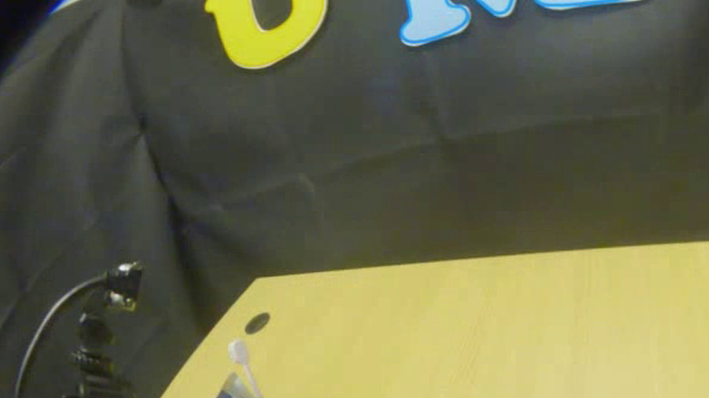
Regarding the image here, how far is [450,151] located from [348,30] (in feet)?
0.930

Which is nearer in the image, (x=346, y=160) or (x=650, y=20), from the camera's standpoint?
(x=650, y=20)

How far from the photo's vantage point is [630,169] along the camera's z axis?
0.392 metres

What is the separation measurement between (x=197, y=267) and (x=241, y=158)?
0.463m

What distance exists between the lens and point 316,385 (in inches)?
16.05

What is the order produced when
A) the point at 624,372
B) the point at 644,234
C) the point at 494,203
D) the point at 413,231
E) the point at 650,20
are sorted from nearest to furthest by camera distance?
the point at 624,372, the point at 650,20, the point at 644,234, the point at 494,203, the point at 413,231

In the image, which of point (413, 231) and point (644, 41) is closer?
point (644, 41)

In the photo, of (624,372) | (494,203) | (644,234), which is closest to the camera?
(624,372)

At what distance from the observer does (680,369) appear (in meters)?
0.201

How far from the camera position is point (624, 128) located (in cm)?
38.2

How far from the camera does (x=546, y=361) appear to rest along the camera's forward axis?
292mm

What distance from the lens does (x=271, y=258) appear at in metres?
0.863

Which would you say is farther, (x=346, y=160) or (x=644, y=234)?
(x=346, y=160)

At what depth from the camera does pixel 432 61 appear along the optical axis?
0.507 m

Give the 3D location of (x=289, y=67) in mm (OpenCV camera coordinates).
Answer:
(-137, -264, 651)

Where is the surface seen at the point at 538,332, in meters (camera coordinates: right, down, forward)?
(0.183, 0.154, 0.334)

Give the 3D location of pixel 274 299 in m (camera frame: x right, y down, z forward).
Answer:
(-0.158, 0.195, 0.691)

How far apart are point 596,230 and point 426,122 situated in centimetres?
30.0

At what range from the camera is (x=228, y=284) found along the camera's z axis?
1.015m

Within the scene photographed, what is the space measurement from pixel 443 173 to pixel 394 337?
10.86 inches

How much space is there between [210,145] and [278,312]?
44.9cm

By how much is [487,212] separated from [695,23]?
1.382ft

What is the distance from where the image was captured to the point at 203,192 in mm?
899
